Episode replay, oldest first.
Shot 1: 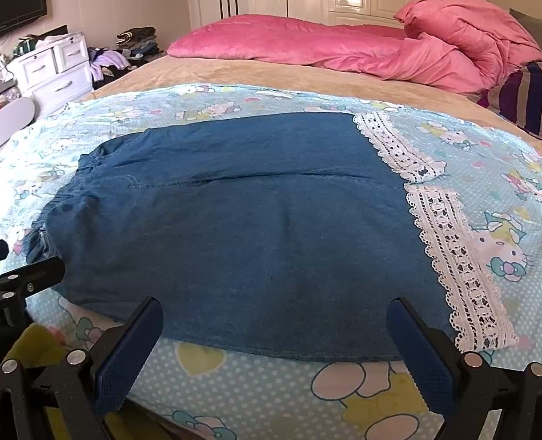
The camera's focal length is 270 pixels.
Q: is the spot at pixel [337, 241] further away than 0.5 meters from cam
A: No
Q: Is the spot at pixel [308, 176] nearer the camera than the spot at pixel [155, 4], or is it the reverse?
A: The spot at pixel [308, 176]
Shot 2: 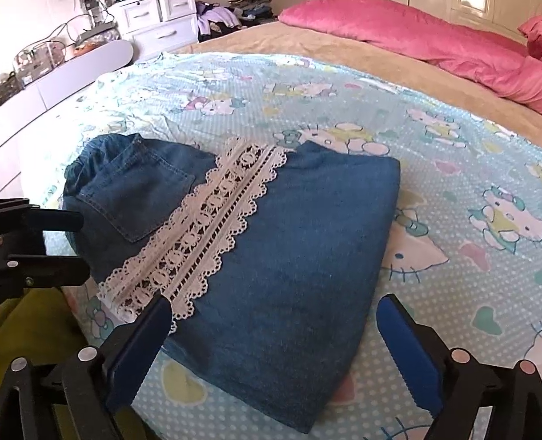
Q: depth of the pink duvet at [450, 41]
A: 0.560 meters
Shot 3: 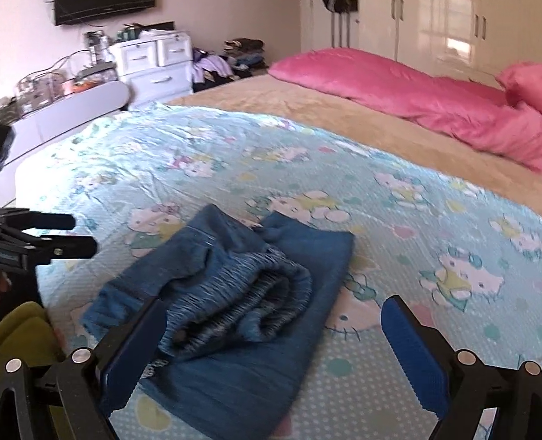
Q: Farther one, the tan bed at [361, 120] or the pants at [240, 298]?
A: The tan bed
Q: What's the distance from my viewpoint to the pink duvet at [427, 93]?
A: 0.715 meters
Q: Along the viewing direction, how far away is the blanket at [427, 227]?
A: 0.330 meters
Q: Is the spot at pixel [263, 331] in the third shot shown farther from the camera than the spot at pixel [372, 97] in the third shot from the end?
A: No
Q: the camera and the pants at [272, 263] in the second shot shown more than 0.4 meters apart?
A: No
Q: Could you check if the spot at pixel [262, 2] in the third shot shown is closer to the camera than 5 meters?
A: Yes
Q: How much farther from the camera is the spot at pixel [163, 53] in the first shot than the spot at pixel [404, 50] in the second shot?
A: 1.403 meters
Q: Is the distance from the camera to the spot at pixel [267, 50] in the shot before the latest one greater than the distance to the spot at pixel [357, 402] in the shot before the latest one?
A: Yes
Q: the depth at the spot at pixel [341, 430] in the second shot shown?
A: 0.115 meters
